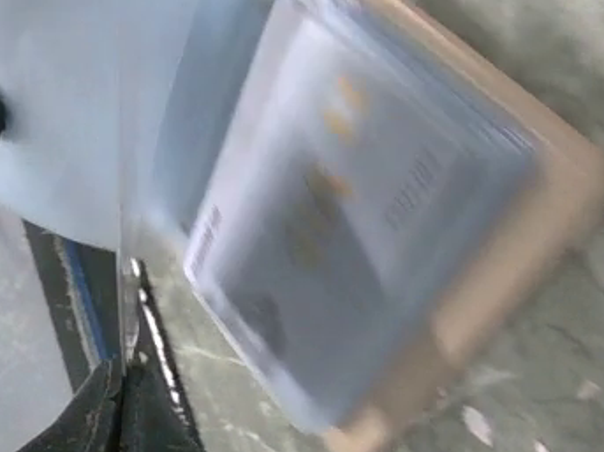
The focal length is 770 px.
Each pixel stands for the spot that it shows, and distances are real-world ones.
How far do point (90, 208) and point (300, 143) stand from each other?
0.06 metres

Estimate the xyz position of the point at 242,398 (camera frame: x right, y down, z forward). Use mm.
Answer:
(-20, 57, 248)

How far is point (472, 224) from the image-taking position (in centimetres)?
15.2

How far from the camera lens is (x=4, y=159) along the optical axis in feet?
0.64

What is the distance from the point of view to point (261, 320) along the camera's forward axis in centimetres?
20.3

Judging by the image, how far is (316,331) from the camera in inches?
7.38

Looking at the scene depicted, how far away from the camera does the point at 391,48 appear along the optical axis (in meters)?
0.16

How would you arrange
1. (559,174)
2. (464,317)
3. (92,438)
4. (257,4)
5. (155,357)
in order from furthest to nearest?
(155,357) > (257,4) > (464,317) > (559,174) > (92,438)

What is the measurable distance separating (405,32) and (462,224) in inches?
1.58

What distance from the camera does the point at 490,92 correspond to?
0.15 meters

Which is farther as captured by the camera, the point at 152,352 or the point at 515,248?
the point at 152,352

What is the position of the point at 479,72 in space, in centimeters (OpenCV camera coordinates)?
(3.2, -2.8, 15.4)

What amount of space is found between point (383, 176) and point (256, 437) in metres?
0.12

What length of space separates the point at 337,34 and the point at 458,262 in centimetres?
5.4

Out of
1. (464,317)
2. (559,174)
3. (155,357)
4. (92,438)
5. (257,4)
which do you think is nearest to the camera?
(92,438)

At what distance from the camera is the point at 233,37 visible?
7.93 inches

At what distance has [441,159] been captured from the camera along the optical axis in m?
0.15

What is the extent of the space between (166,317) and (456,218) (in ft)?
0.52

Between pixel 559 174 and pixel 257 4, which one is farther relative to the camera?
pixel 257 4

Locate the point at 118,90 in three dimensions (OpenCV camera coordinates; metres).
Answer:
(-0.047, -0.034, 0.191)

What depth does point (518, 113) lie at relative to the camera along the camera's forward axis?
0.15 meters

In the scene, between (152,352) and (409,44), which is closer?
(409,44)
